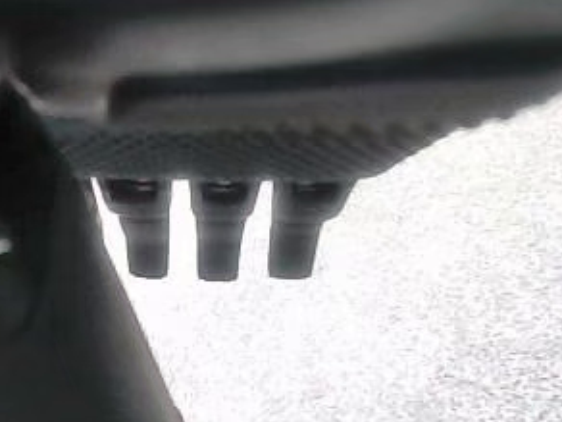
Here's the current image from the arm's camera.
(1) Is pixel [557, 218] further back in the scene than pixel [378, 143]?
Solution: yes
(2) Next: pixel [370, 209] or pixel [528, 392], which is closer to the camera?
Solution: pixel [528, 392]
(3) How far is pixel [509, 288] from where the picture was taken? Answer in millimeters. Leave out the unit.
Solution: 471
(4) What's the 3D distance pixel [295, 338] to pixel [528, 392]? Answer in millimeters. Leave out the unit.
Solution: 182
